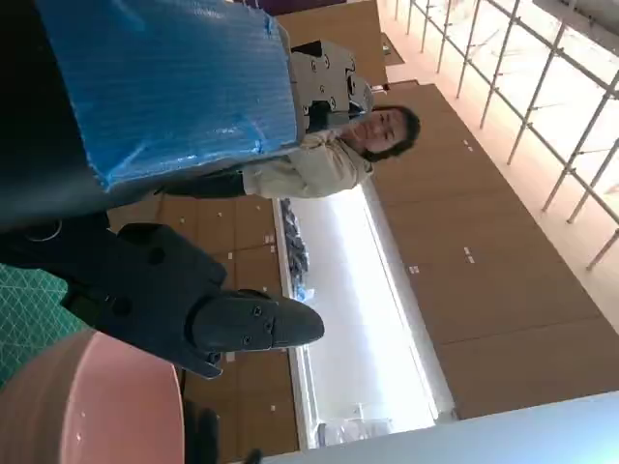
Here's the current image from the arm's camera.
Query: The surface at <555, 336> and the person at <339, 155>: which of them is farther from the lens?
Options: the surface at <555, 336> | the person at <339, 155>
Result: the surface at <555, 336>
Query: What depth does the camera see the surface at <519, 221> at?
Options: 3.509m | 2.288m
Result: 2.288m
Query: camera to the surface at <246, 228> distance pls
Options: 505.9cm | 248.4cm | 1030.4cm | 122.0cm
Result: 248.4cm
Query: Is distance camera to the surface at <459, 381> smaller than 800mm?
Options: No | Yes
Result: No
